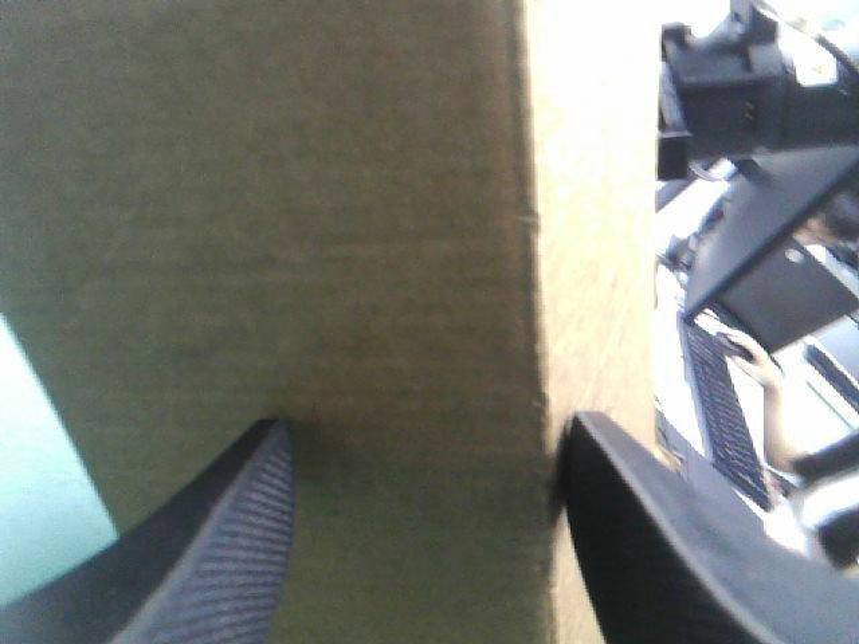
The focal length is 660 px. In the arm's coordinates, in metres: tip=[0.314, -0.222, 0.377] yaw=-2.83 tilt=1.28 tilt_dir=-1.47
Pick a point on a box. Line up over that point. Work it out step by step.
Box: at (336, 242)
Going straight down, the gripper lands at: (434, 462)
Gap right in the image ≈ -0.036 m
Gap up in the image ≈ 0.012 m
Image right, in the arm's axes = (cos(yaw), sin(yaw)) = (cos(-2.83), sin(-2.83)) = (-0.952, -0.307)
Image up, in the arm's axes = (-sin(yaw), cos(yaw)) = (0.307, -0.952)
Move = gap right × image right + gap up × image up = -0.036 × (-0.952, -0.307) + 0.012 × (0.307, -0.952) = (0.038, 0.000) m
Goal = tip + move = (0.314, -0.222) + (0.038, 0.000) = (0.352, -0.222) m
Length of the move = √(0.038² + 0.000²) = 0.038 m
Already lined up (within 0.02 m)? 0.038 ≥ 0.02, so no
